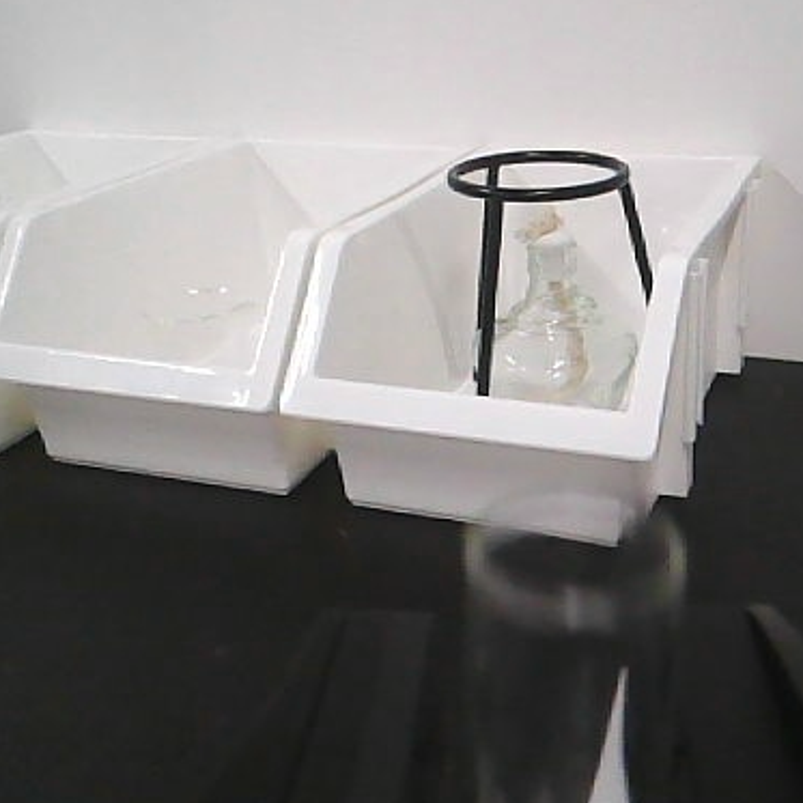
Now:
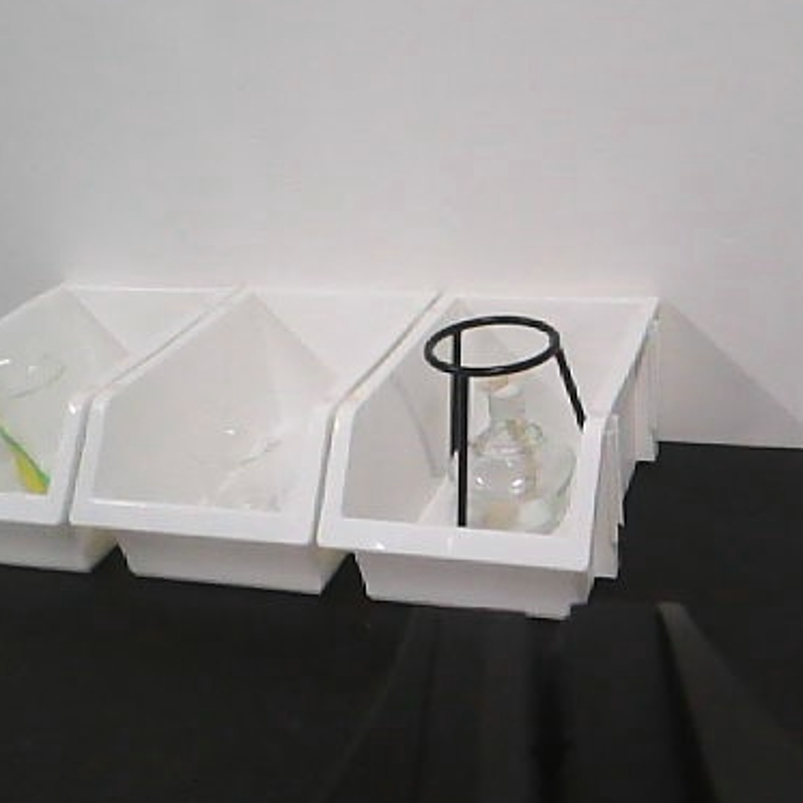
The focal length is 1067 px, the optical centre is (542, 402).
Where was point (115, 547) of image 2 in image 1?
[33, 426]
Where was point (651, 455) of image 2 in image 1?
[734, 366]
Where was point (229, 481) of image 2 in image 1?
[193, 362]
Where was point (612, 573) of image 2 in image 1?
[682, 491]
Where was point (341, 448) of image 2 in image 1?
[322, 287]
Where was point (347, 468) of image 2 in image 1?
[329, 314]
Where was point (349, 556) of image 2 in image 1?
[329, 449]
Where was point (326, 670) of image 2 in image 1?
[275, 583]
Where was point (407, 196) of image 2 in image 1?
[445, 15]
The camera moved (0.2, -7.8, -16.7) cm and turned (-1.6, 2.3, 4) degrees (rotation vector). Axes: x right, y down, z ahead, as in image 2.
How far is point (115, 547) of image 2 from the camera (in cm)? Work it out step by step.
Same point in image 1: (33, 426)
Lens distortion: small
With the camera's turn undone = (33, 426) rotated by (1.6, -2.3, -4) degrees = (-18, 434)
Disparity in x = -18 - 115 = -133 px
Pixels from centre = -18 - 542 = -560 px
Depth = (focal length * move right - pixels from centre * move ahead) / disparity = (1067 * 0.2 - (-560) * (-16.7)) / (-133) = (213.4 - 9352) / (-133) = -9138.6 / (-133) = 68.7 cm
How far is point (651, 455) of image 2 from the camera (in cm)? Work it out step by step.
Same point in image 1: (734, 366)
Lens distortion: small
With the camera's turn undone = (734, 366) rotated by (1.6, -2.3, -4) degrees = (686, 325)
Disparity in y = 325 - 455 = -130 px
Pixels from centre = 325 - 402 = -77 px
Depth = (focal length * move down - pixels from centre * move ahead) / disparity = (1067 * (-7.8) - (-77) * (-16.7)) / (-130) = (-8322.6 - 1285.9) / (-130) = -9608.5 / (-130) = 73.9 cm
